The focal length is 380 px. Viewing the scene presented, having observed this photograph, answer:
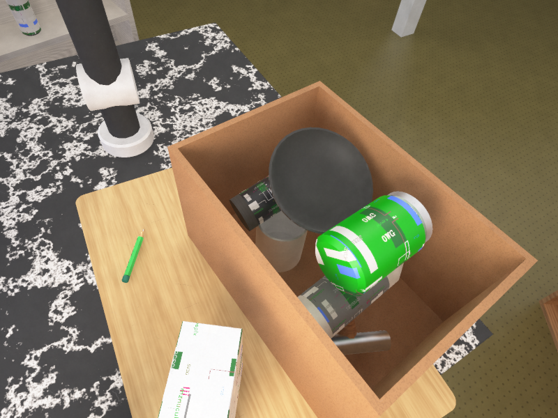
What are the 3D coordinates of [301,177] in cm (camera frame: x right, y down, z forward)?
(3.2, -4.5, 53.5)

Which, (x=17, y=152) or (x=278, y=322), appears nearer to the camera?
(x=278, y=322)

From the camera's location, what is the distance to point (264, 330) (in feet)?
1.74

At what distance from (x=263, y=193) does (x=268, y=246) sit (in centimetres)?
9.3

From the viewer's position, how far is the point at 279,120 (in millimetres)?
578

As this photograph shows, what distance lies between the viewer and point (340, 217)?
526 millimetres

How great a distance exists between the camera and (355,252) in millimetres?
402

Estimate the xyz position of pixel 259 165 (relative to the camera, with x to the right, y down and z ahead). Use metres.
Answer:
(-0.033, -0.073, 0.630)

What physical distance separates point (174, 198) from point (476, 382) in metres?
1.23

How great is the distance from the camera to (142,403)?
509 mm

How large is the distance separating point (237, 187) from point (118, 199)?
23.3 cm

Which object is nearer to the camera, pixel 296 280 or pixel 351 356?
pixel 351 356

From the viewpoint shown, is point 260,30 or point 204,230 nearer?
point 204,230

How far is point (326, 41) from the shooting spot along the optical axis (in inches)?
96.56

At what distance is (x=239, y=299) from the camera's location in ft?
1.86

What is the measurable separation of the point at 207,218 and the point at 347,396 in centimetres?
26.2

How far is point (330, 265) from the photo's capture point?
0.44m
